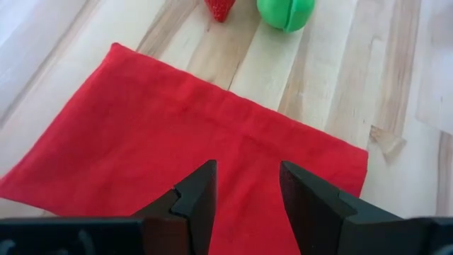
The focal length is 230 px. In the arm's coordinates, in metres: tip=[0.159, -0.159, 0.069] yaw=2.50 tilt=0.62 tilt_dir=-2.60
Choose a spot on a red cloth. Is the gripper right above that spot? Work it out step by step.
Red cloth: pixel (191, 148)
Spot straight below the gripper: (215, 174)
Gap right in the image ≈ -0.021 m
Gap up in the image ≈ 0.019 m
Image right, in the arm's axes = (cos(yaw), sin(yaw)) = (cos(2.50), sin(2.50)) = (-0.801, 0.598)
Image up, in the arm's axes = (-sin(yaw), cos(yaw)) = (-0.598, -0.801)
Move = gap right × image right + gap up × image up = -0.021 × (-0.801, 0.598) + 0.019 × (-0.598, -0.801) = (0.005, -0.028) m
Goal = tip + move = (0.159, -0.159) + (0.005, -0.028) = (0.164, -0.187) m
Distance to move = √(0.005² + (-0.028)²) = 0.028 m
Lined up (within 0.02 m)? 0.028 ≥ 0.02, so no
